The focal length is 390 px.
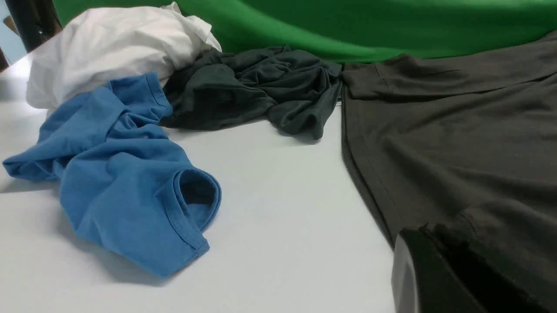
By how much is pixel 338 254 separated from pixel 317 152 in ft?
0.499

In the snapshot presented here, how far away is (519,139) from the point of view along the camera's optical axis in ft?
1.397

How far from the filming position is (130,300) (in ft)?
0.990

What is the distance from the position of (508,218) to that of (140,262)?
286 millimetres

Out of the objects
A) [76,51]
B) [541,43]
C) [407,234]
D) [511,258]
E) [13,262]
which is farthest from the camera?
[541,43]

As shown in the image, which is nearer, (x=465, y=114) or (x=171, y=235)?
(x=171, y=235)

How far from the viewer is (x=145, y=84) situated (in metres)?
0.490

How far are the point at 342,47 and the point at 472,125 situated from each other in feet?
0.837

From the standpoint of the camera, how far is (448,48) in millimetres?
640

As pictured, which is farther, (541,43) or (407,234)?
(541,43)

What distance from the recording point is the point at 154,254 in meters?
0.315

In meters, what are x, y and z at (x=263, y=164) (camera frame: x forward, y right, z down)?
(0.436, -0.019, 0.004)

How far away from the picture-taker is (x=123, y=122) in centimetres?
43.6

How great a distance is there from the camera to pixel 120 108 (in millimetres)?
446

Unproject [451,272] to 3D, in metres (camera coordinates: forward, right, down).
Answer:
(0.093, 0.040, 0.026)

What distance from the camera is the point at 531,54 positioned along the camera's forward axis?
56.5cm

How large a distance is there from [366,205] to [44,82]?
0.441 metres

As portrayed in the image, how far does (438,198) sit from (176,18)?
15.32 inches

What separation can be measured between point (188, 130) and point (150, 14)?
0.503 ft

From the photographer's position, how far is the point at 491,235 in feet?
0.988

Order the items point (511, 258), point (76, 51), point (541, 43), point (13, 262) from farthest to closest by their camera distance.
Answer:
point (541, 43) → point (76, 51) → point (13, 262) → point (511, 258)

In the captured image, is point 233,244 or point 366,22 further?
point 366,22

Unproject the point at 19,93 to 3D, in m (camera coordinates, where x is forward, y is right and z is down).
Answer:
(0.684, -0.452, -0.119)
